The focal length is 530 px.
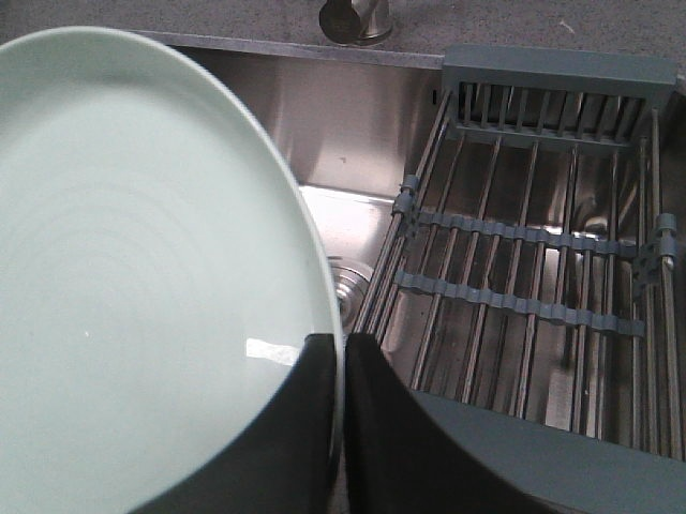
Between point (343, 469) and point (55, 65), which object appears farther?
point (55, 65)

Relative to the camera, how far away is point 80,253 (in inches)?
6.81

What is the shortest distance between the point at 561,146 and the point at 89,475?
0.462m

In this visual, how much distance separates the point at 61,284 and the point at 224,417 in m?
0.072

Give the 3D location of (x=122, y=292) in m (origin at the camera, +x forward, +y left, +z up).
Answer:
(0.167, 0.069, -0.016)

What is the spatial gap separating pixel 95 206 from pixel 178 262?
3.7 centimetres

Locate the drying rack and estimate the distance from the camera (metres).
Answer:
[536,258], 0.466 metres

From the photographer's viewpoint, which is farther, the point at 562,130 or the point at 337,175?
the point at 337,175

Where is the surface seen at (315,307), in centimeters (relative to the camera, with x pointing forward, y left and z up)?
(14.6, 0.8, -1.8)

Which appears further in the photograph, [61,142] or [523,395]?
[523,395]

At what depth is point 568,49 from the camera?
0.466 meters

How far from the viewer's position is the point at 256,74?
1.890ft

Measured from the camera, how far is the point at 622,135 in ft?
1.519

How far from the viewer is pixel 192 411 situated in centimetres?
15.4

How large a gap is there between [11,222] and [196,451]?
103 millimetres

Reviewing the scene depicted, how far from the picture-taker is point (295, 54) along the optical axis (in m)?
0.549

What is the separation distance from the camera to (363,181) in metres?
0.627

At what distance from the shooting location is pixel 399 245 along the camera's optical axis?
379 mm
